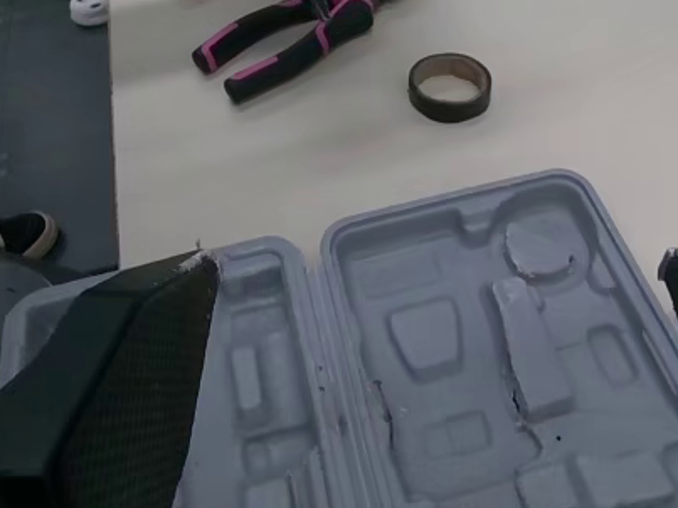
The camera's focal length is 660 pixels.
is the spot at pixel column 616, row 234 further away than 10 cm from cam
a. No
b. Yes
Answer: b
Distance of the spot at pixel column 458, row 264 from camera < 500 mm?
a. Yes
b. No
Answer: a
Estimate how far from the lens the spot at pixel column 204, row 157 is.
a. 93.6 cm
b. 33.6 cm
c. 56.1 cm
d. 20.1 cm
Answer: b
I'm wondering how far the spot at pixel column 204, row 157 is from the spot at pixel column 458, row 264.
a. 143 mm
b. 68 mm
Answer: a
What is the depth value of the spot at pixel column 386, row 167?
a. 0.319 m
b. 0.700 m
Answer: a
